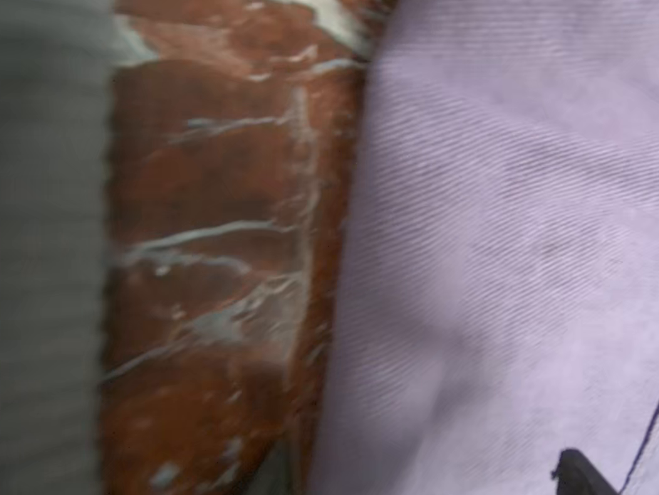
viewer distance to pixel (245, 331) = 9.7 centimeters
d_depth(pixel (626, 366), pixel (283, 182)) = 2.7 centimeters
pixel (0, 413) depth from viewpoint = 7.9 centimeters
